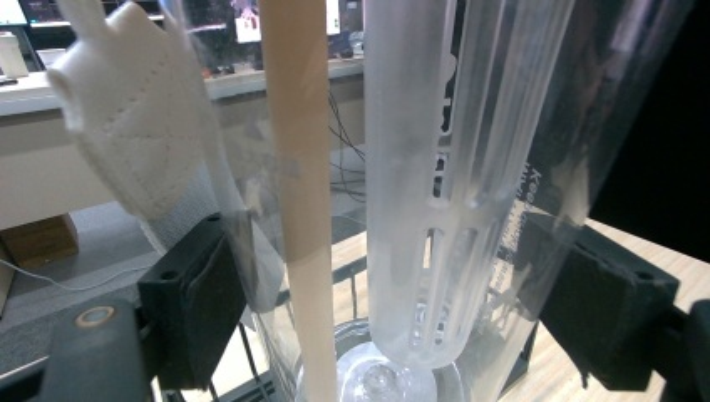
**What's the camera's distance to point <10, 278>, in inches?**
56.0 in.

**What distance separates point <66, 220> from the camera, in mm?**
1604 mm.

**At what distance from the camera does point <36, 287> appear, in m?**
1.409 m.

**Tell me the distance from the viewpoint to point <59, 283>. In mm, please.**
1418 mm.

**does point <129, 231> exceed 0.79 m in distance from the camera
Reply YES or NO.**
YES.

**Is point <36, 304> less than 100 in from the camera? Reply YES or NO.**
YES.

